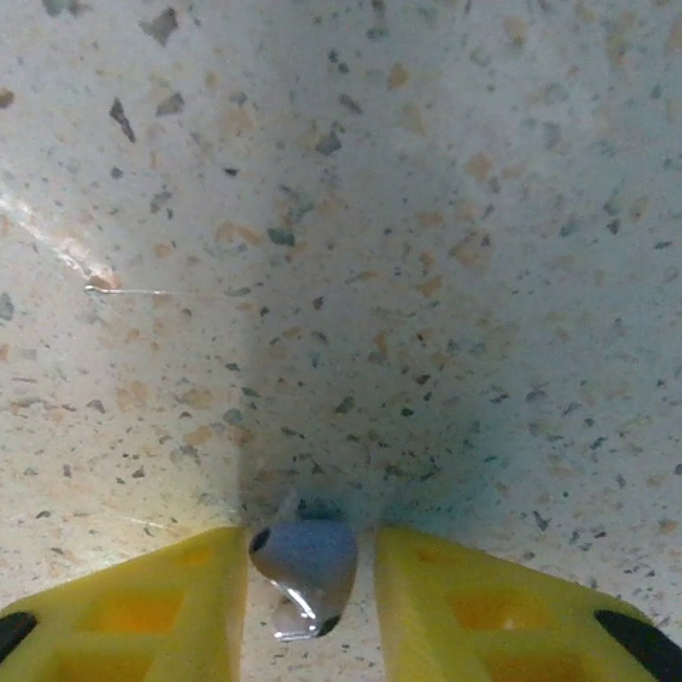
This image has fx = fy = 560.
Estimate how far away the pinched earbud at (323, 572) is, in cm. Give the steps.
True size ≈ 1.3 cm
Opposite edges: (275, 585), (356, 565)
Size in the image = √((356 − 275)² + (585 − 565)²) = 83 px
Distance = focal length × true size ÷ size in the image = 560 × 1.3 ÷ 83 = 8.8 cm
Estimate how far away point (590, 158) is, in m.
0.061
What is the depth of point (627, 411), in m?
0.080
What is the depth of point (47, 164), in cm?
6.0
